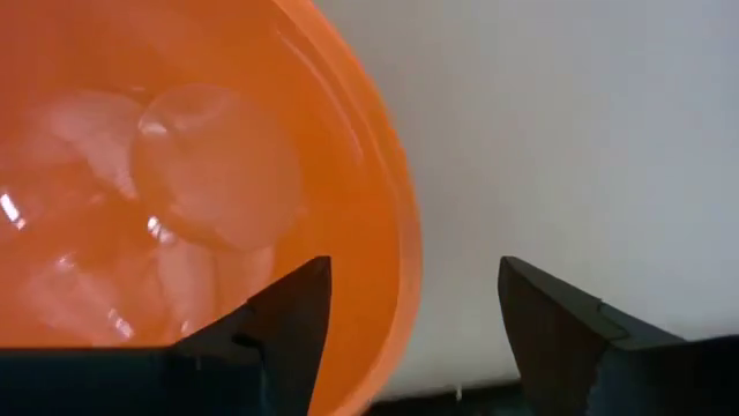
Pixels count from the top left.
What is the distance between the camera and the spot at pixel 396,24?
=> 193mm.
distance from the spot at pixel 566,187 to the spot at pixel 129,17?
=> 242mm.
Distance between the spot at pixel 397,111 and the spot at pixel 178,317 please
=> 172mm.
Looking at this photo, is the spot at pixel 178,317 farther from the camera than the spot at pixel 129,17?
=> Yes.
